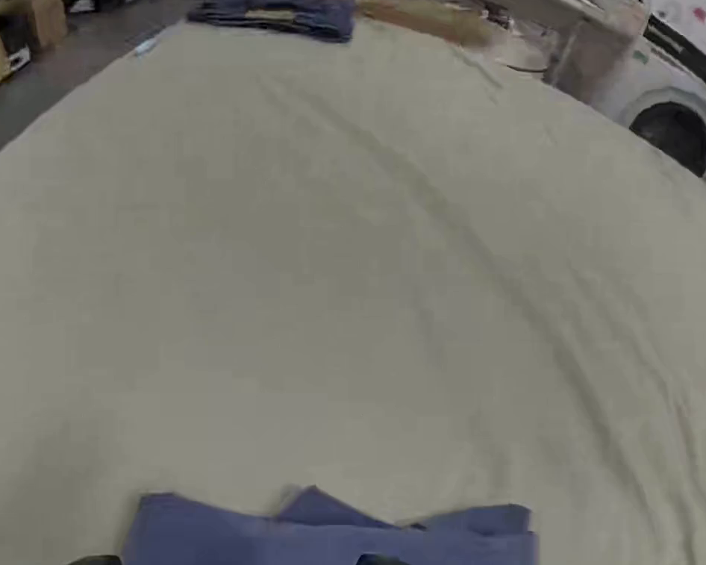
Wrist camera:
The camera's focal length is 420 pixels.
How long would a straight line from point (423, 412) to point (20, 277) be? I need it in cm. 32
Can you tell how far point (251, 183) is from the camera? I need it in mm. 380
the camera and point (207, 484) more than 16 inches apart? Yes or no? no
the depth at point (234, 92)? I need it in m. 0.49
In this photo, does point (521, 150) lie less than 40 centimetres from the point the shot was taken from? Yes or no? no
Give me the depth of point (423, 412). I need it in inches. 11
